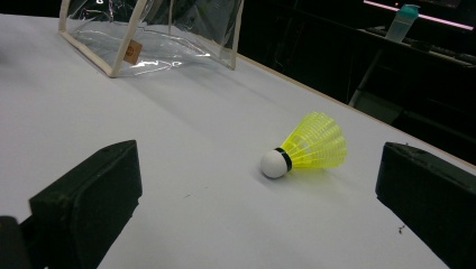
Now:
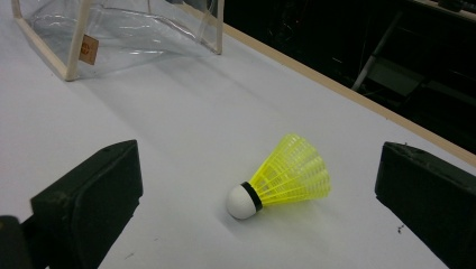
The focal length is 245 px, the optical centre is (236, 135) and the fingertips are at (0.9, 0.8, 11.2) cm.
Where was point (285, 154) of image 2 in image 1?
[309, 125]
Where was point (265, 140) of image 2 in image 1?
[282, 130]
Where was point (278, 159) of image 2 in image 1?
[303, 129]
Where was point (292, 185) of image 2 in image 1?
[316, 148]
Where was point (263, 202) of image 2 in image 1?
[292, 162]
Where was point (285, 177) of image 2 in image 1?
[310, 142]
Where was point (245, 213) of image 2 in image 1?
[278, 170]
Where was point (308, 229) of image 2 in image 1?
[327, 190]
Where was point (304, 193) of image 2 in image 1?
[325, 156]
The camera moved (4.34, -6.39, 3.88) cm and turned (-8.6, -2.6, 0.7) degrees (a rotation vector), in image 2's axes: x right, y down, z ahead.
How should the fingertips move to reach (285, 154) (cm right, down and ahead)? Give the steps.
Same point in image 1: (309, 125)
Lens distortion: small
Corrected for the turn = (309, 125) rotated by (8.6, 2.6, -0.7) degrees = (322, 86)
Disparity in y = 86 - 154 = -68 px
Pixels from centre = 86 - 135 = -49 px
Depth = (focal length × move down - pixels from centre × move ahead) / disparity = (245 × (-6.39) - (-49) × 3.88) / (-68) = (-1565.55 - (-190.12)) / (-68) = -1375.43 / (-68) = 20.2 cm
Right of the camera = (x - centre x) × depth / focal length = (285 - 236) × 20.2 / 245 = 4.0 cm
Down from the camera = (y - centre y) × depth / focal length = (154 - 135) × 20.2 / 245 = 1.6 cm
From the fingertips = (right, down, depth) - fingertips = (4.0, 1.6, 20.2) - (0.9, 0.8, 11.2) = (3.1, 0.8, 9.0) cm
If I closed now, would that point be between the fingertips? no
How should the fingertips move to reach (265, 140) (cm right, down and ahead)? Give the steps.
Same point in image 1: (282, 130)
Lens distortion: small
Corrected for the turn = (282, 130) rotated by (8.6, 2.6, -0.7) degrees = (294, 92)
Disparity in y = 92 - 140 = -48 px
Pixels from centre = 92 - 135 = -43 px
Depth = (focal length × move down - pixels from centre × move ahead) / disparity = (245 × (-6.39) - (-43) × 3.88) / (-48) = (-1565.55 - (-166.84)) / (-48) = -1398.71 / (-48) = 29.1 cm
Right of the camera = (x - centre x) × depth / focal length = (265 - 236) × 29.1 / 245 = 3.4 cm
Down from the camera = (y - centre y) × depth / focal length = (140 - 135) × 29.1 / 245 = 0.6 cm
From the fingertips = (right, down, depth) - fingertips = (3.4, 0.6, 29.1) - (0.9, 0.8, 11.2) = (2.5, -0.2, 17.9) cm
If I closed now, would that point be between the fingertips? no
